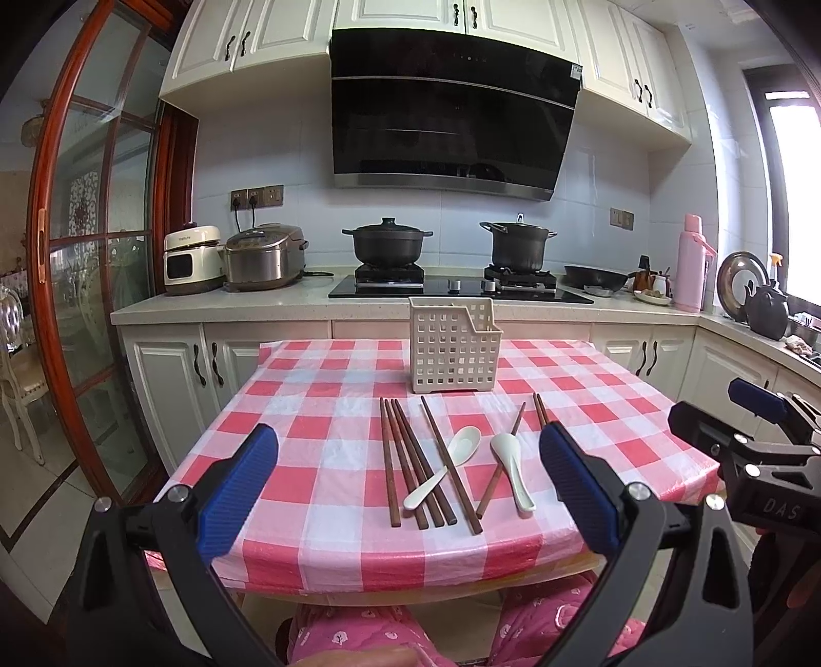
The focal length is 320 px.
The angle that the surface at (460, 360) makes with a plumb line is 1 deg.
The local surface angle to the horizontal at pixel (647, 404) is 0 deg.
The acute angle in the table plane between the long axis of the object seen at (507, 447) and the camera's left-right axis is 86 deg.
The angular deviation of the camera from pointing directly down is 73 deg.
